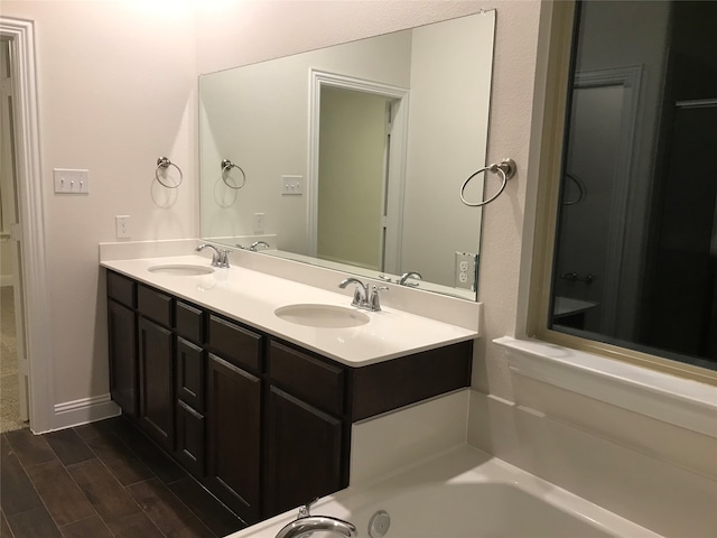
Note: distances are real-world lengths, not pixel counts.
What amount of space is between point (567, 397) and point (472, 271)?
0.48m

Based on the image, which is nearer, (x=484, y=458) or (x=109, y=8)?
(x=484, y=458)

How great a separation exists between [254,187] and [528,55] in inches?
65.7

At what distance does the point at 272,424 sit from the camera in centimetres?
187

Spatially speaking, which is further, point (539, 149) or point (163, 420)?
point (163, 420)

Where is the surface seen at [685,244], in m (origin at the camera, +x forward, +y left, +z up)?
(1.49, -0.83, 0.06)

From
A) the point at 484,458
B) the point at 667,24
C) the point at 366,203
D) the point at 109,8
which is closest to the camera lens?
the point at 667,24

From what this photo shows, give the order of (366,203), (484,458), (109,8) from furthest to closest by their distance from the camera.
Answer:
(109,8), (366,203), (484,458)

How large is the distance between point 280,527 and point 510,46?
144 cm

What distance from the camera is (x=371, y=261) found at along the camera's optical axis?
2.29 m

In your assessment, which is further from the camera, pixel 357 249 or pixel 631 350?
pixel 357 249

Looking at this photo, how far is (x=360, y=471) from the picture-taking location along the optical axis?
5.32 ft

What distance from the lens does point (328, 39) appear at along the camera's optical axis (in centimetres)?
237

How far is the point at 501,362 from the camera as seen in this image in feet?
5.91

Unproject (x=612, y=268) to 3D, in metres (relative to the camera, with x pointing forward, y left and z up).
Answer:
(1.64, -0.71, 0.00)

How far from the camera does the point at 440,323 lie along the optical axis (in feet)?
6.39

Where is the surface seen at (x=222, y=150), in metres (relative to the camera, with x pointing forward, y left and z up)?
(3.12, 0.73, 0.63)

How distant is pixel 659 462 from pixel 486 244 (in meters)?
0.75

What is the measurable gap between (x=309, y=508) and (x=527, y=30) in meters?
1.40

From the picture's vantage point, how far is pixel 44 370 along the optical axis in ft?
9.39

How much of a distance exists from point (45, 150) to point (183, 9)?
1.03 meters

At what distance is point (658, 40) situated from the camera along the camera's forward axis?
4.94ft

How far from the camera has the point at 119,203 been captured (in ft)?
9.84
